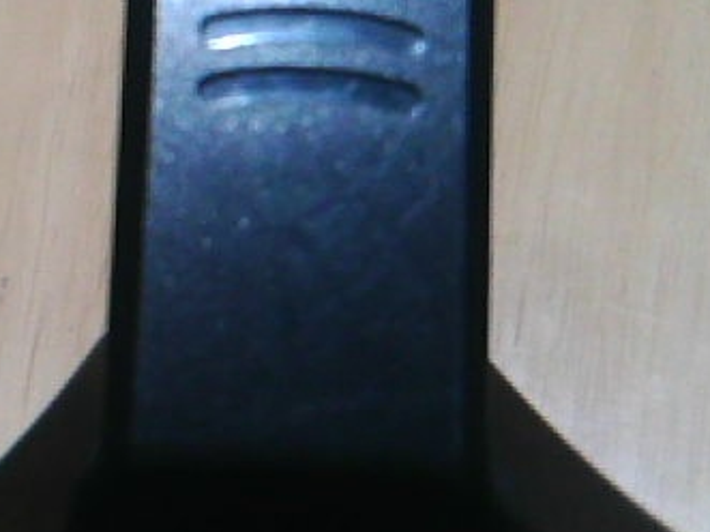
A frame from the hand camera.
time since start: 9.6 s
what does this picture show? a blurry close-up of a dark, bluish-black piece with two curved grooves near the top, over a pale wood-look surface.
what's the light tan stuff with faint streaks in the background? a wood-look surface
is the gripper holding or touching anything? can't tell for sure from this view
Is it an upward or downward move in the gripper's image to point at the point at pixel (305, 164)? Seen from the hand camera, aiming at the point at pixel (305, 164) calls for a shift up.
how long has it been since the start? 9.6 s
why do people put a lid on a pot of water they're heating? it keeps the heat in so the water boils faster.
